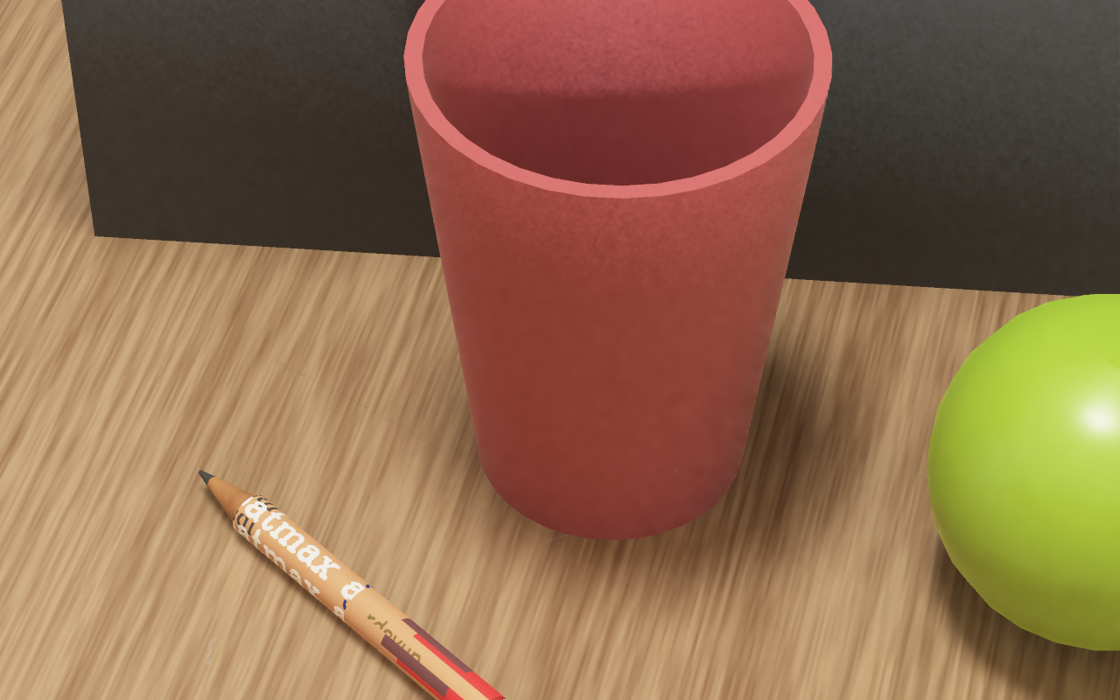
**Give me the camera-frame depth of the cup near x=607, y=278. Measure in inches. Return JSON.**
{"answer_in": 19.9}

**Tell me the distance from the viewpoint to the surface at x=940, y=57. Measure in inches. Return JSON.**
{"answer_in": 22.4}

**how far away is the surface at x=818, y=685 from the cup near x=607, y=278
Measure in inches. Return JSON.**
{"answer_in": 3.4}

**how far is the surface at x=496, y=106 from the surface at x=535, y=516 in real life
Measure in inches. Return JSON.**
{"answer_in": 3.0}

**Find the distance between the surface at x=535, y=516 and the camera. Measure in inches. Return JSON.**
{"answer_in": 22.2}

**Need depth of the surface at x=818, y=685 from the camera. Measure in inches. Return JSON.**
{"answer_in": 21.2}

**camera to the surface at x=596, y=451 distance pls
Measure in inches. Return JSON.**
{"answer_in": 21.3}

